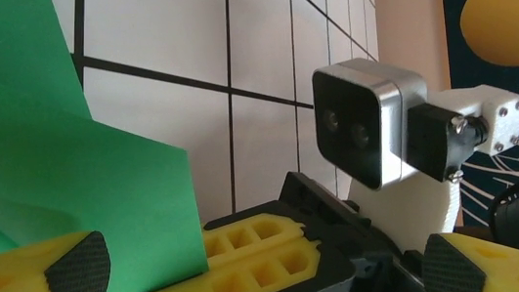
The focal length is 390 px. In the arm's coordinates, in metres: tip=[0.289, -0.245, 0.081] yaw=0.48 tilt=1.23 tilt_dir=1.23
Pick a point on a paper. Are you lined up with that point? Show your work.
Paper: at (37, 166)
Going straight down, the gripper lands at: (140, 242)
Offset right in the image ≈ -0.027 m
Offset up in the image ≈ 0.020 m
Image right, in the arm's axes = (cos(yaw), sin(yaw)) = (cos(0.48), sin(0.48)) = (0.887, 0.462)
Image up, in the arm's axes = (-sin(yaw), cos(yaw)) = (-0.462, 0.887)
Move = offset right × image right + offset up × image up = -0.027 × (0.887, 0.462) + 0.020 × (-0.462, 0.887) = (-0.033, 0.005) m
New position = tip + move = (0.289, -0.245) + (-0.033, 0.005) = (0.256, -0.240) m
Distance to move = √((-0.033)² + 0.005²) = 0.033 m
Lined up (within 0.02 m)? 0.033 ≥ 0.02, so no
